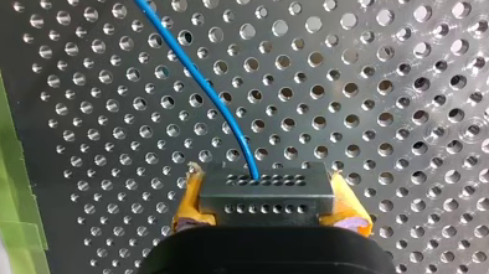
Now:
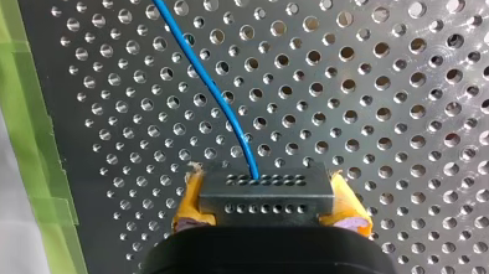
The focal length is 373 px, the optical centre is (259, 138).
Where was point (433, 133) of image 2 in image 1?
[435, 139]
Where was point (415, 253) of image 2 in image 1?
[413, 262]
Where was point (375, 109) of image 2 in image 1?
[375, 116]
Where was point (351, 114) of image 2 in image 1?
[349, 121]
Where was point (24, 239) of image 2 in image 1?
out of view
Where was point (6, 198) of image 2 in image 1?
out of view
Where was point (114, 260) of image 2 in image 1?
out of view
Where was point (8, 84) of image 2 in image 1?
out of view
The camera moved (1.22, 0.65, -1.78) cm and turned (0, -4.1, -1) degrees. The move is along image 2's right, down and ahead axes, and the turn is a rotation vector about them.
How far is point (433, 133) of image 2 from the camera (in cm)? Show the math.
Same point in image 1: (435, 139)
Lens distortion: small
Corrected for the turn = (435, 139) rotated by (0, 4.1, 1) degrees = (469, 142)
Disparity in x = 469 - 433 = 36 px
Pixels from centre = 469 - 259 = 210 px
Depth = (focal length * move right - pixels from centre * move ahead) / disparity = (373 * 1.22 - 210 * (-1.78)) / 36 = (455.06 - (-373.8)) / 36 = 828.86 / 36 = 23.0 cm
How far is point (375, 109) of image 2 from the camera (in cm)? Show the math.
Same point in image 1: (375, 116)
Lens distortion: small
Corrected for the turn = (375, 116) rotated by (0, 4.1, 1) degrees = (405, 118)
Disparity in x = 405 - 375 = 30 px
Pixels from centre = 405 - 259 = 146 px
Depth = (focal length * move right - pixels from centre * move ahead) / disparity = (373 * 1.22 - 146 * (-1.78)) / 30 = (455.06 - (-259.88)) / 30 = 714.94 / 30 = 23.8 cm
